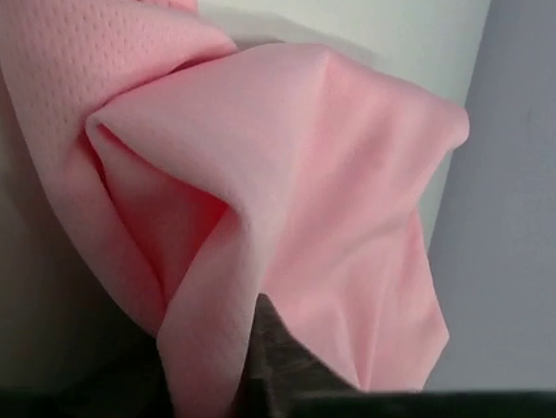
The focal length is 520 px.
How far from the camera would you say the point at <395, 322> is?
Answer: 246 mm.
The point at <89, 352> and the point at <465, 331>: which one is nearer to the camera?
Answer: The point at <89, 352>.
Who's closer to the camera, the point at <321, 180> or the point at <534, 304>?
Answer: The point at <321, 180>.
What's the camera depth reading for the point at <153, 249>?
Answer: 101 mm.
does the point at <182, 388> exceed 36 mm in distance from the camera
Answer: Yes.
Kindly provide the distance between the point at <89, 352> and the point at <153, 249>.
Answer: 23 mm.
